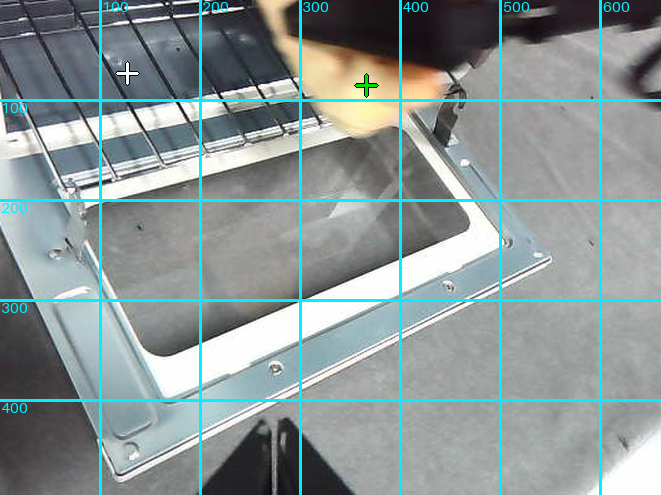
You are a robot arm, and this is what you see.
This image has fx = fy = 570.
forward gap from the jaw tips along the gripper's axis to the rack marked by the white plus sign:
26.0 cm
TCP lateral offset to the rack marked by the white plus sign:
left: 9.0 cm
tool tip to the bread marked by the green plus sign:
16.5 cm
